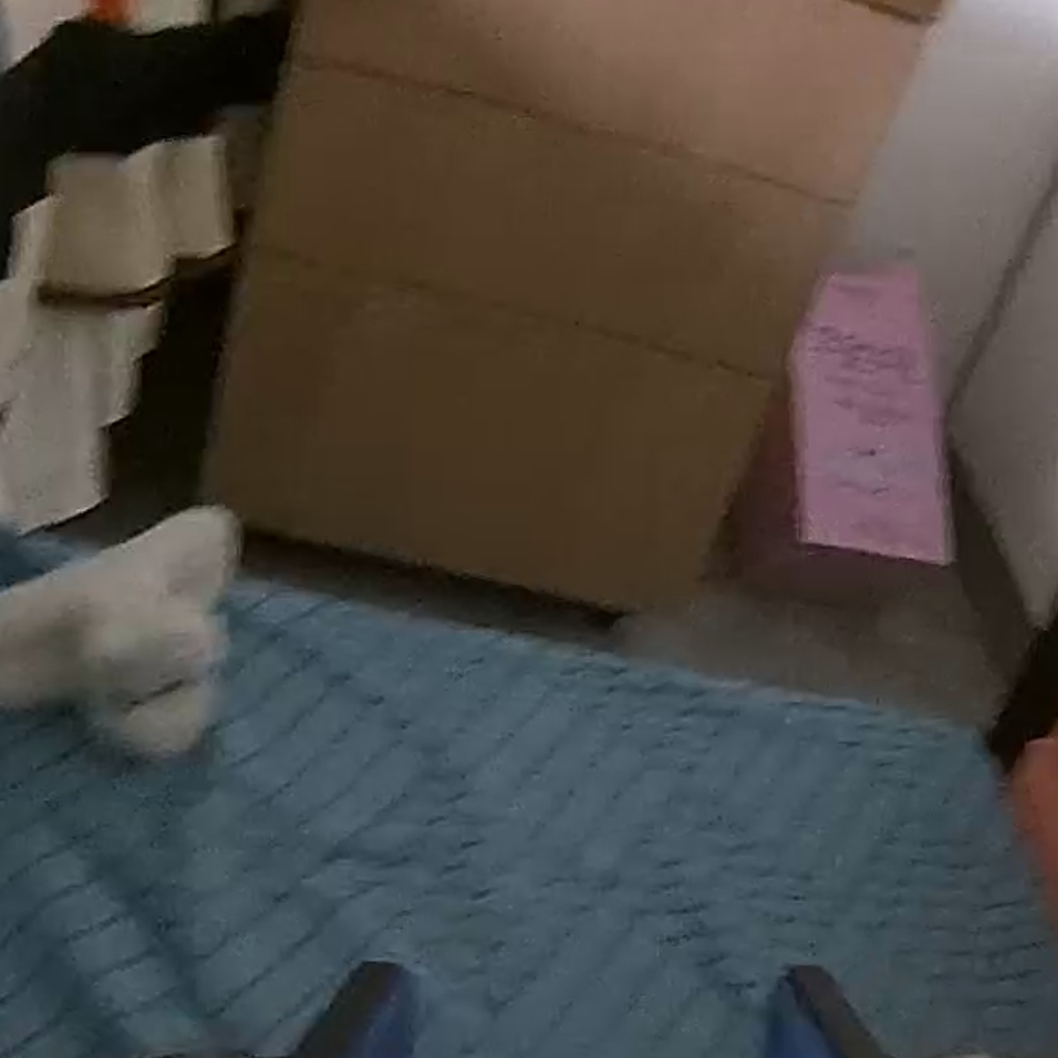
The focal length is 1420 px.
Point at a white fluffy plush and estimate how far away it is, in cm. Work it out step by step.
Location: (127, 636)
Opposite edges: (61, 569), (136, 753)
Span in pixels = √((136 - 61)² + (753 - 569)²) = 199 px
True span ≈ 5.6 cm
Distance from the camera = focal length · true span / span in pixels = 1420 · 5.6 / 199 = 40.0 cm
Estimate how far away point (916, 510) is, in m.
1.271
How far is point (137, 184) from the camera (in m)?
0.663
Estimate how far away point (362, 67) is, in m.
0.858
